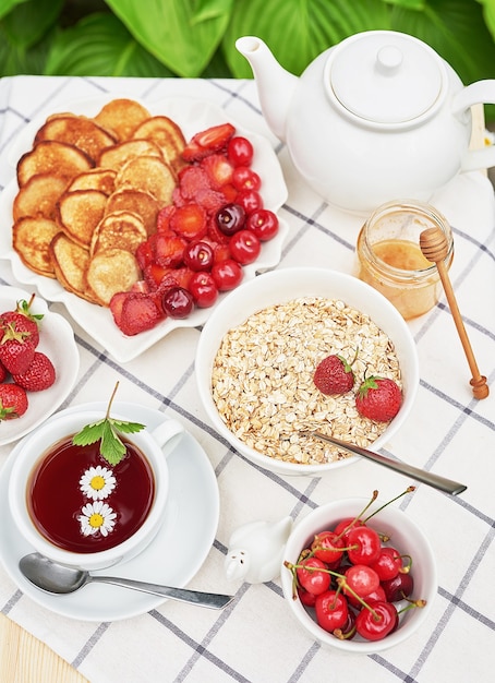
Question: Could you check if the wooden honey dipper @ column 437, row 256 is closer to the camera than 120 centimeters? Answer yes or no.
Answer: Yes

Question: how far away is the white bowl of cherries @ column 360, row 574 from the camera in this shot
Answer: The range from the camera to the white bowl of cherries @ column 360, row 574 is 78.3 centimeters.

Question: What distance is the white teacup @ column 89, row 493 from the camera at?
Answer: The z-distance from the camera to the white teacup @ column 89, row 493 is 84.6 centimeters.

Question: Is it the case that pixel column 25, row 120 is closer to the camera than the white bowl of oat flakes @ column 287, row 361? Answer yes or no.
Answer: No

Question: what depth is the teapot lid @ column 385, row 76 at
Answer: From where the picture was taken, the teapot lid @ column 385, row 76 is about 88.0 centimeters away.

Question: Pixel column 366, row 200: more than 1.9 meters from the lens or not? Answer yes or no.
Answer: No

